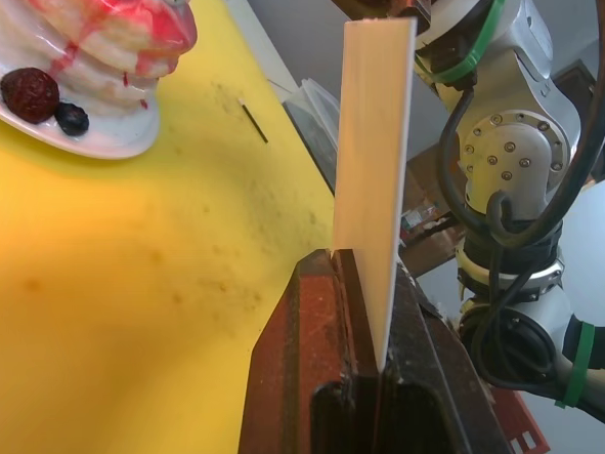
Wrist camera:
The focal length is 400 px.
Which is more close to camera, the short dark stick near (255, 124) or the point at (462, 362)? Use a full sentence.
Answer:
Between the short dark stick near (255, 124) and the point at (462, 362), the lens is nearest to the point at (462, 362).
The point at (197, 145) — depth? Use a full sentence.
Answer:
In this image, the depth of the point at (197, 145) is roughly 283 millimetres.
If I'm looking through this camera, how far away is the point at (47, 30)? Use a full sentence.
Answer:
The photo places the point at (47, 30) at a depth of 157 millimetres.
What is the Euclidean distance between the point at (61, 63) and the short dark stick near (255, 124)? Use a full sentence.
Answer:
Measured in 3D, the distance from the point at (61, 63) to the short dark stick near (255, 124) is 237 millimetres.
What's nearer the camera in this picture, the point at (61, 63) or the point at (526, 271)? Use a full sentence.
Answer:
For the point at (61, 63) versus the point at (526, 271), closer to the camera is the point at (61, 63).
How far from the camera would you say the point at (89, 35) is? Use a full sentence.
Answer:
The point at (89, 35) is at a depth of 160 millimetres.
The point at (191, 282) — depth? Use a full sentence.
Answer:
As far as I can tell, the point at (191, 282) is 205 millimetres from the camera.
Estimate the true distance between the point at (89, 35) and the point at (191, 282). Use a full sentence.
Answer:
Between the point at (89, 35) and the point at (191, 282), the distance is 116 millimetres.
